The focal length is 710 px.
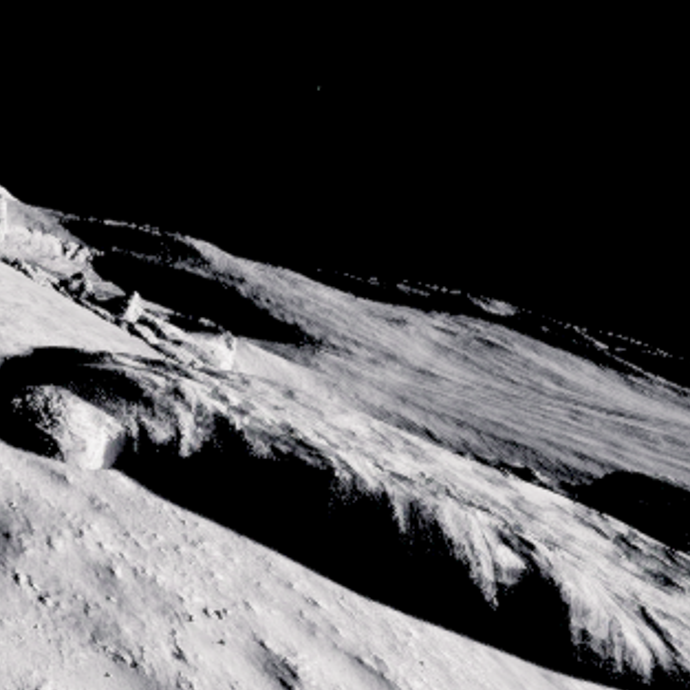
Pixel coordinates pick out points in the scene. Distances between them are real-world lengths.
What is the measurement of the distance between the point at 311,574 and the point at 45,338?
6.51 m

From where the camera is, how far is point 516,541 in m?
9.20

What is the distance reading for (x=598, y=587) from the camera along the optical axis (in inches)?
398

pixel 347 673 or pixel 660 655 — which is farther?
pixel 660 655

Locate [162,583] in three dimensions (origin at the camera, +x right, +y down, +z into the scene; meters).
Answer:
(-1.28, 1.58, 5.11)

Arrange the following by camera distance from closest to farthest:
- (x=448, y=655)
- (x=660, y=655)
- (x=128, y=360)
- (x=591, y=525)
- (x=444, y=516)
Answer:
(x=448, y=655) < (x=444, y=516) < (x=128, y=360) < (x=660, y=655) < (x=591, y=525)

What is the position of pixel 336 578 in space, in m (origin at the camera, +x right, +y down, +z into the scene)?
(-0.13, 2.16, 7.30)

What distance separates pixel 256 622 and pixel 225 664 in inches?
31.0

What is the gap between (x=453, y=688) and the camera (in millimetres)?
6270

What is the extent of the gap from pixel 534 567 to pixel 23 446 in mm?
5852

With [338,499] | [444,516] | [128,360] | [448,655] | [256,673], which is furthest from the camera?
[128,360]

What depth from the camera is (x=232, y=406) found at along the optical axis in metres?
8.50

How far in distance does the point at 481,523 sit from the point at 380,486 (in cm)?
155

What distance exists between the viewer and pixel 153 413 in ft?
24.1

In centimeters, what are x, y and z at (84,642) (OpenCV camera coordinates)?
(-139, 153, 394)

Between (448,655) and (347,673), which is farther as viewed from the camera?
(448,655)

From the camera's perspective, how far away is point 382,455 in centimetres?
1453

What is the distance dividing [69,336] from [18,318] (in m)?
1.21

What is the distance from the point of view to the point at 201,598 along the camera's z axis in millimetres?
5235

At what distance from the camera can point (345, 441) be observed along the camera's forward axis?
46.6 ft

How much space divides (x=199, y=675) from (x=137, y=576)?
37.0 inches

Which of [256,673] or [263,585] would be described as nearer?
[256,673]

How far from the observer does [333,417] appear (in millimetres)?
16146
